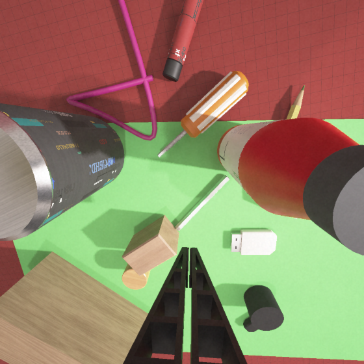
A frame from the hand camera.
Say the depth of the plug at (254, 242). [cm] about 20.2 cm
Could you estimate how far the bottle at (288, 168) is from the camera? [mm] about 67 mm
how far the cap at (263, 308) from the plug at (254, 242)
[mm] about 76 mm
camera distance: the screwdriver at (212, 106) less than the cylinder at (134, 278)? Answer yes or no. yes
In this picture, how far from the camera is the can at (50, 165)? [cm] about 8.8 cm
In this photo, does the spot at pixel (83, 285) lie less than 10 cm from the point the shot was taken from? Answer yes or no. no
